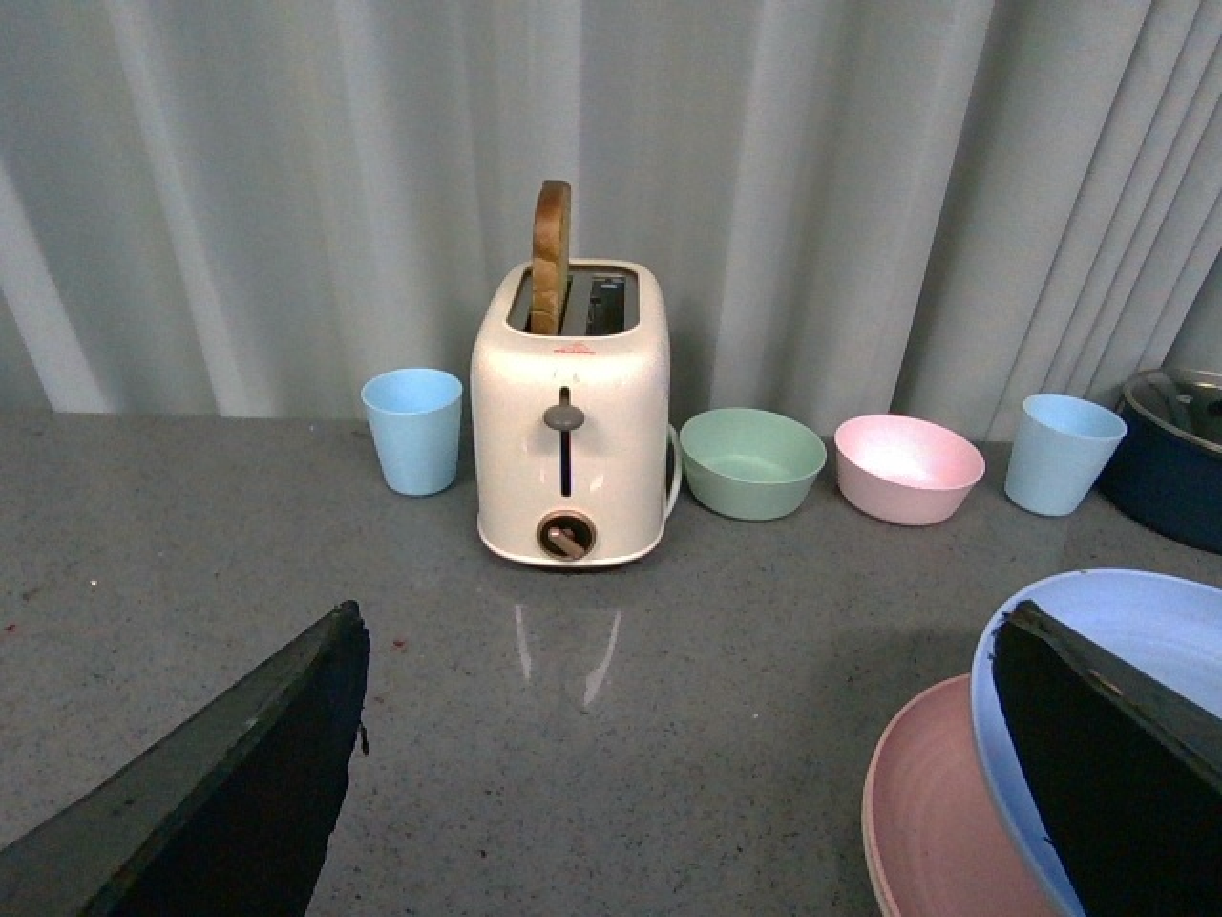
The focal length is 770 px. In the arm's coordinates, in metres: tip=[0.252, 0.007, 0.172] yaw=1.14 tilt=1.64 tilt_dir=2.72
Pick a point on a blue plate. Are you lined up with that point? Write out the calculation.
Blue plate: at (1127, 633)
Where the gripper would land if lowered straight down: below the picture
Gap right in the picture ≈ 0.235 m
Gap up in the picture ≈ 0.198 m
Picture right, in the arm's axes = (cos(yaw), sin(yaw)) = (cos(1.14), sin(1.14)) = (0.418, 0.909)
Picture up, in the arm's axes = (-sin(yaw), cos(yaw)) = (-0.909, 0.418)
Move = gap right × picture right + gap up × picture up = 0.235 × (0.418, 0.909) + 0.198 × (-0.909, 0.418) = (-0.082, 0.296) m
New position = tip + move = (0.252, 0.007) + (-0.082, 0.296) = (0.170, 0.303) m
Length of the move = √((-0.082)² + 0.296²) = 0.307 m
Lined up (within 0.02 m)? 0.307 ≥ 0.02, so no
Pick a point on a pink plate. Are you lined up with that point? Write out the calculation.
Pink plate: at (936, 805)
Where the gripper would land if lowered straight down: below the picture
Gap right in the picture ≈ 0.163 m
Gap up in the picture ≈ 0.187 m
Picture right, in the arm's axes = (cos(yaw), sin(yaw)) = (cos(1.14), sin(1.14)) = (0.418, 0.909)
Picture up, in the arm's axes = (-sin(yaw), cos(yaw)) = (-0.909, 0.418)
Move = gap right × picture right + gap up × picture up = 0.163 × (0.418, 0.909) + 0.187 × (-0.909, 0.418) = (-0.102, 0.226) m
New position = tip + move = (0.252, 0.007) + (-0.102, 0.226) = (0.150, 0.233) m
Length of the move = √((-0.102)² + 0.226²) = 0.248 m
Lined up (within 0.02 m)? 0.248 ≥ 0.02, so no
